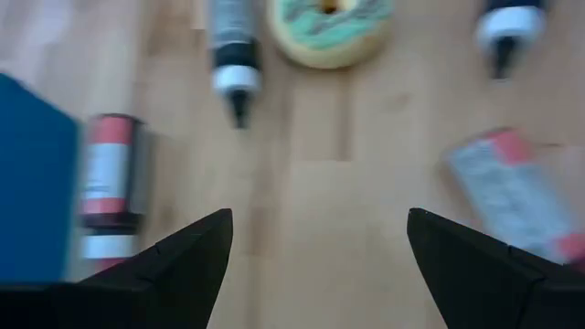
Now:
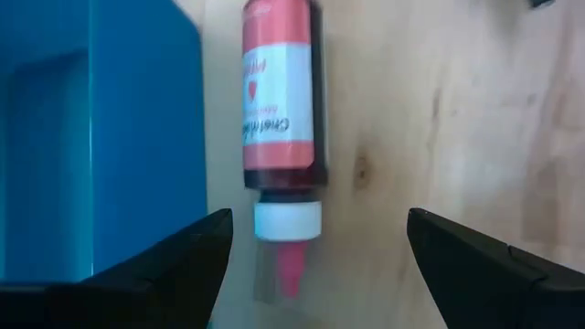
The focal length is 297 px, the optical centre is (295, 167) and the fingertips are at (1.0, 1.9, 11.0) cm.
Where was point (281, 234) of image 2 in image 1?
[106, 254]
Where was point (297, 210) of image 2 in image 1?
[118, 239]
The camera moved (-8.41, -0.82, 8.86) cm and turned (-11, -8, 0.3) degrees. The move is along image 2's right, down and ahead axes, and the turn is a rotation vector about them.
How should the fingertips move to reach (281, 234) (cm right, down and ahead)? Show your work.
In image 1: (106, 254)
Lens distortion: small
Corrected for the turn = (106, 254) rotated by (11, 8, -0.3) degrees = (165, 191)
Disparity in x = 165 - 281 = -116 px
Pixels from centre = 165 - 295 = -130 px
Depth = (focal length × move right - pixels from centre × move ahead) / disparity = (297 × (-8.41) - (-130) × 8.86) / (-116) = (-2497.77 - (-1151.8)) / (-116) = -1345.97 / (-116) = 11.6 cm
Right of the camera = (x - centre x) × depth / focal length = (281 - 295) × 11.6 / 297 = -0.5 cm
Down from the camera = (y - centre y) × depth / focal length = (234 - 167) × 11.6 / 297 = 2.6 cm
Offset = (right, down, depth) - fingertips = (-0.5, 2.6, 11.6) - (1.0, 1.9, 11.0) = (-1.5, 0.7, 0.6) cm
Between the fingers? yes
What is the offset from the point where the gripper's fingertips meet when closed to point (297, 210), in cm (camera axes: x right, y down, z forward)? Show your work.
In image 1: (118, 239)
Lens distortion: small
Corrected for the turn = (118, 239) rotated by (11, 8, -0.3) degrees = (174, 178)
Disparity in x = 174 - 297 = -123 px
Pixels from centre = 174 - 295 = -121 px
Depth = (focal length × move right - pixels from centre × move ahead) / disparity = (297 × (-8.41) - (-121) × 8.86) / (-123) = (-2497.77 - (-1072.06)) / (-123) = -1425.71 / (-123) = 11.6 cm
Right of the camera = (x - centre x) × depth / focal length = (297 - 295) × 11.6 / 297 = 0.1 cm
Down from the camera = (y - centre y) × depth / focal length = (210 - 167) × 11.6 / 297 = 1.7 cm
Offset = (right, down, depth) - fingertips = (0.1, 1.7, 11.6) - (1.0, 1.9, 11.0) = (-0.9, -0.2, 0.6) cm
Between the fingers? maybe
